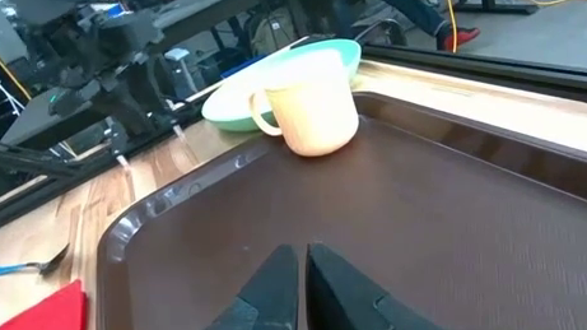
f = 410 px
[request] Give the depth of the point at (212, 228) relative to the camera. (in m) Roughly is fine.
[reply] ~0.42 m
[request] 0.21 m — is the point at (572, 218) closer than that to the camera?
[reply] Nope
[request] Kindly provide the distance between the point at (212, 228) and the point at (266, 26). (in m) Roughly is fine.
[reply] ~2.86 m
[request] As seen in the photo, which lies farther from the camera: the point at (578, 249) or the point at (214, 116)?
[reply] The point at (214, 116)
